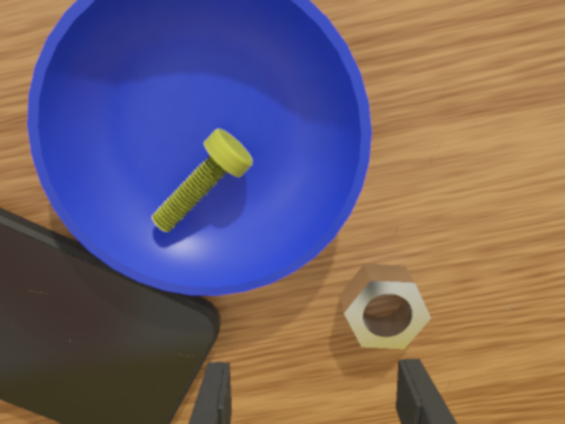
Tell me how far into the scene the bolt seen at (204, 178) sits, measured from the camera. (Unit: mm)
around 161 millimeters
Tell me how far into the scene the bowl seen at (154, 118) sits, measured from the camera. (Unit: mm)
around 168 millimeters
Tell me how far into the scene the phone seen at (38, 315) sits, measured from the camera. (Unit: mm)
around 187 millimeters
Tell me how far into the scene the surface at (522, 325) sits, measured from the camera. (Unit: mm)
around 199 millimeters
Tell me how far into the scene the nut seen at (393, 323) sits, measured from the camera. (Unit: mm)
around 191 millimeters
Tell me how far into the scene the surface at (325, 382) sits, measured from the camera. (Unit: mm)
around 207 millimeters
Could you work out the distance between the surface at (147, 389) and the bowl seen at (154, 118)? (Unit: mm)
around 100 millimeters
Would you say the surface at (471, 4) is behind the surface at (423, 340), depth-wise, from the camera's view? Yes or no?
no
